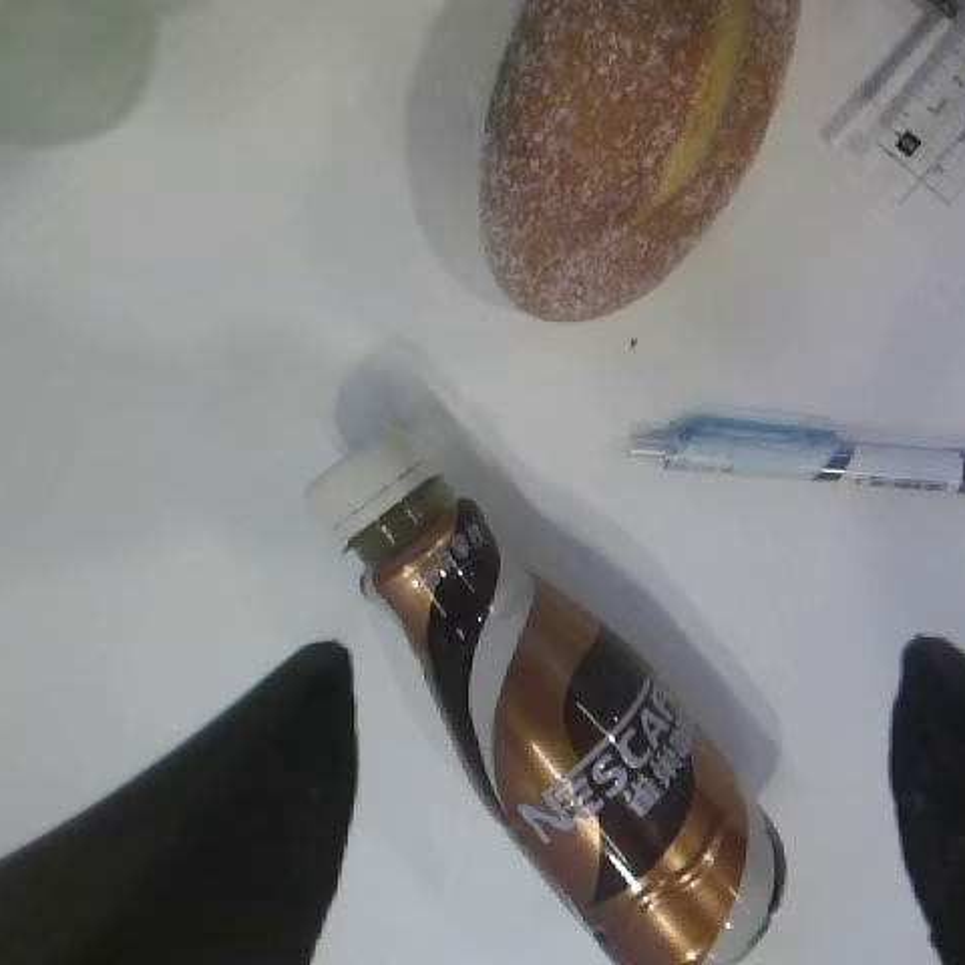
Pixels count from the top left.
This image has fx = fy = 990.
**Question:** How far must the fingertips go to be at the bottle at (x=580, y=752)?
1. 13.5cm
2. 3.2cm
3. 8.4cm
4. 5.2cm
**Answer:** 1

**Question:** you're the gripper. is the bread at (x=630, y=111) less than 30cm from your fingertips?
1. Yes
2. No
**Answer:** 1

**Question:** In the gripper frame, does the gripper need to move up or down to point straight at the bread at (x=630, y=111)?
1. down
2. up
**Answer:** 2

